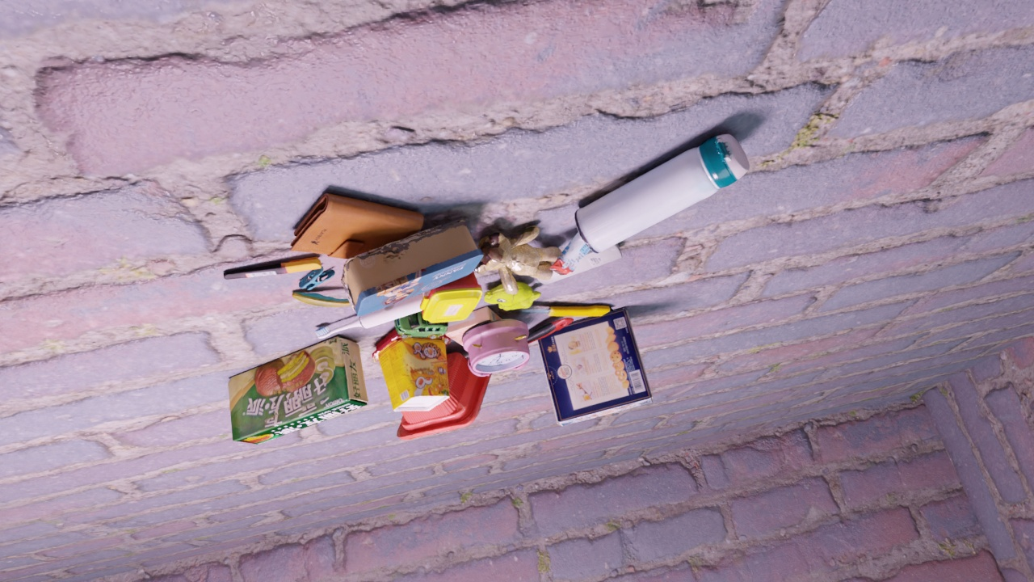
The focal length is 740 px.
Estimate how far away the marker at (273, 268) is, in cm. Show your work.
Opposite edges: (223, 274), (321, 261)
Physical size parallel to the image plane ~ 12.8 cm
Apparent size = sqrt((321 - 223)**2 + (274 - 261)**2) = 99 px
Depth = focal length * physical size / apparent size = 740 * 12.8 / 99 = 95.7 cm
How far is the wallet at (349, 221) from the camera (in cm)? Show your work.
Opposite edges: (306, 213), (418, 231)
Physical size parallel to the image plane ~ 13.9 cm
Apparent size = sqrt((418 - 306)**2 + (231 - 213)**2) = 113 px
Depth = focal length * physical size / apparent size = 740 * 13.9 / 113 = 91.0 cm
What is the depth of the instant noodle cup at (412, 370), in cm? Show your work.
Opposite edges: (394, 330), (394, 411)
Physical size parallel to the image plane ~ 13.9 cm
Apparent size = 411 - 330 = 81 px
Depth = focal length * physical size / apparent size = 740 * 13.9 / 81 = 127.0 cm
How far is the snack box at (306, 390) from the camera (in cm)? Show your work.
Opposite edges: (230, 414), (361, 367)
Physical size parallel to the image plane ~ 23.6 cm
Apparent size = sqrt((361 - 230)**2 + (414 - 367)**2) = 139 px
Depth = focal length * physical size / apparent size = 740 * 23.6 / 139 = 125.6 cm
